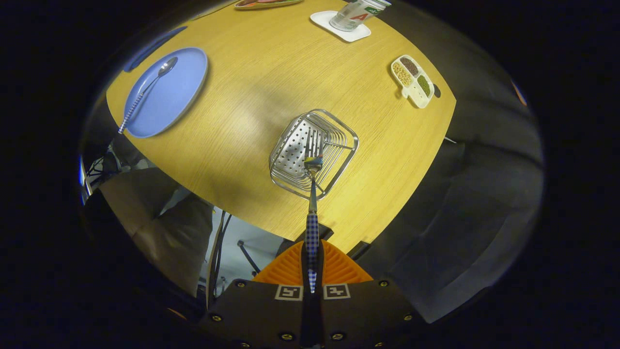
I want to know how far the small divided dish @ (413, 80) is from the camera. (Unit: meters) 0.263 m from the camera.
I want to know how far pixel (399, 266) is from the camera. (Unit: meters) 0.580 m from the camera.
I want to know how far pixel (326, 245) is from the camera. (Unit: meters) 0.129 m from the camera.
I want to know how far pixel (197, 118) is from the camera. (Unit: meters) 0.196 m from the camera.
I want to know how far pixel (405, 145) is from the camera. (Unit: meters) 0.337 m from the camera.
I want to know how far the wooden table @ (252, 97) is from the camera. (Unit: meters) 0.213 m from the camera.
